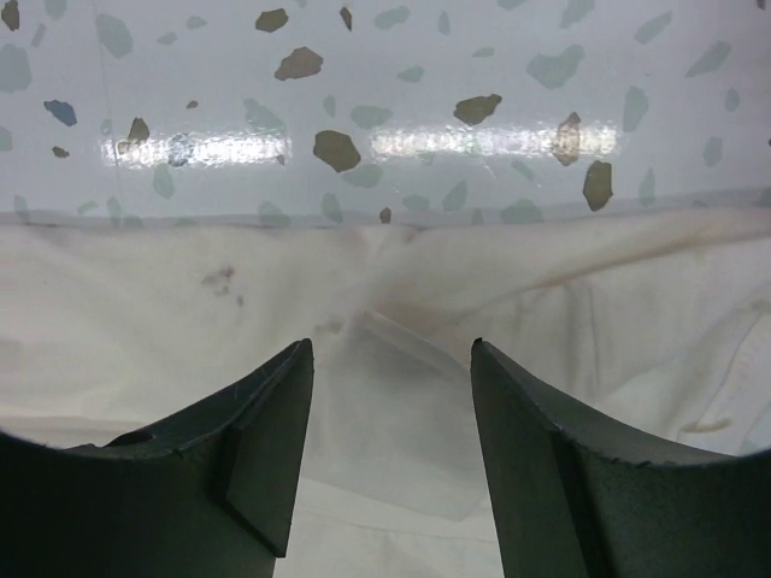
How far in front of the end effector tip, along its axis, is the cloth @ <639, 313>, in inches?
Around 0.9 in forward.
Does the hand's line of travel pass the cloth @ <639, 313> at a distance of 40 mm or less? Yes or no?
No.
